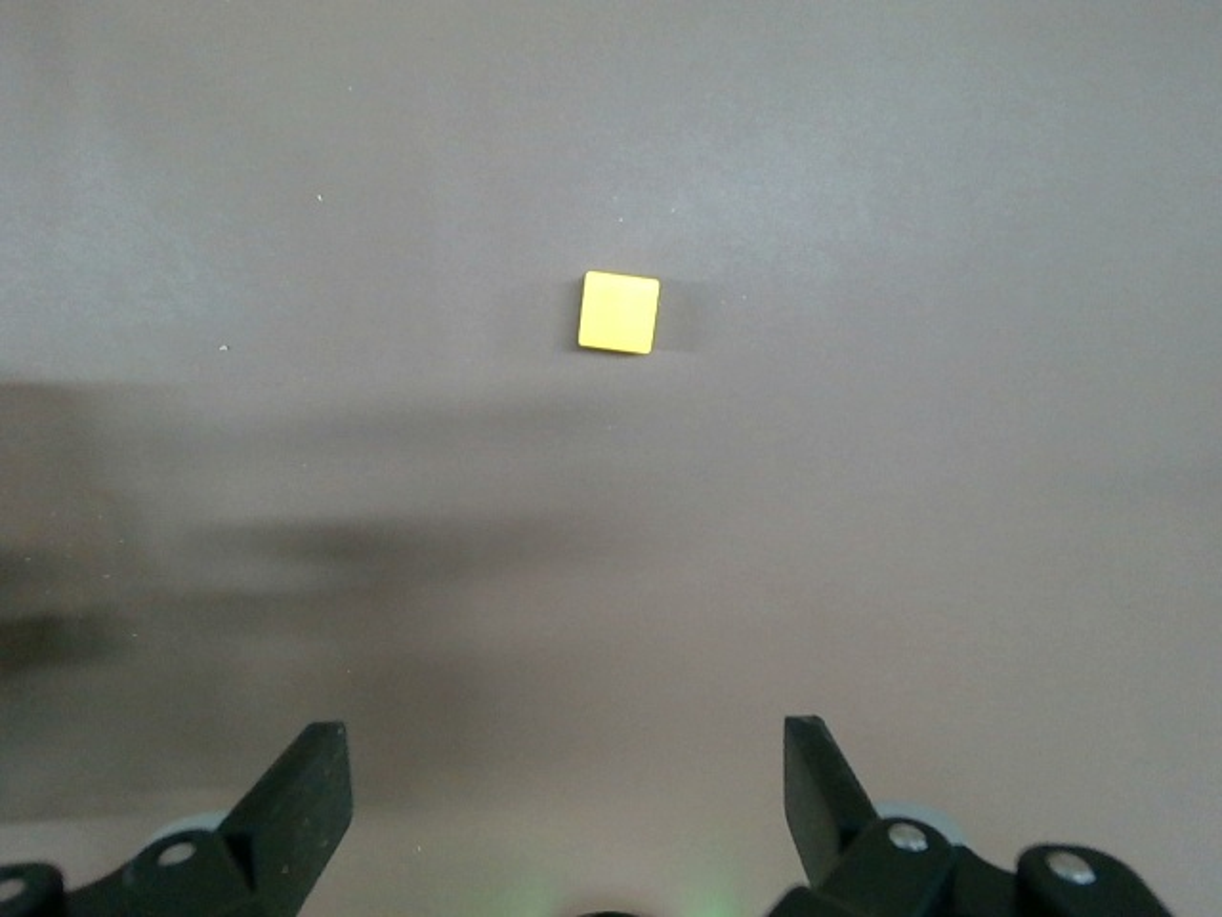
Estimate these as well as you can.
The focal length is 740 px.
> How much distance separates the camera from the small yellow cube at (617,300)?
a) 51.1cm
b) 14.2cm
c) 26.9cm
a
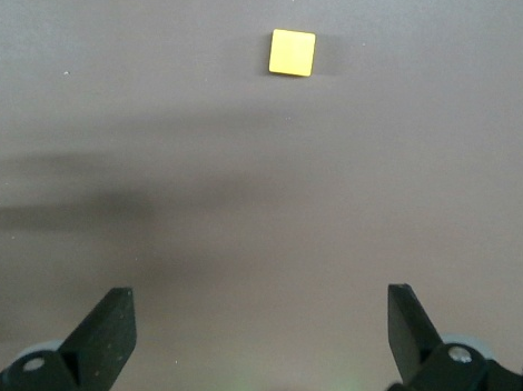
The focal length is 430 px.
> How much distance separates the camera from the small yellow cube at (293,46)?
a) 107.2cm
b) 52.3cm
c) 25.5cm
b
